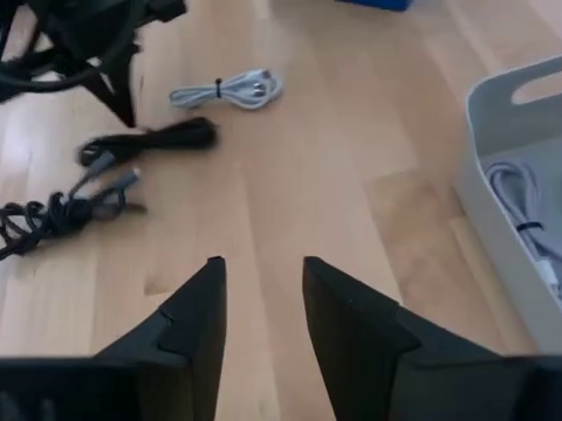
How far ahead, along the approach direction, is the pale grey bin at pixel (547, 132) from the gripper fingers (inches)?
6.6 inches.
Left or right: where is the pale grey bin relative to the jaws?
Right.
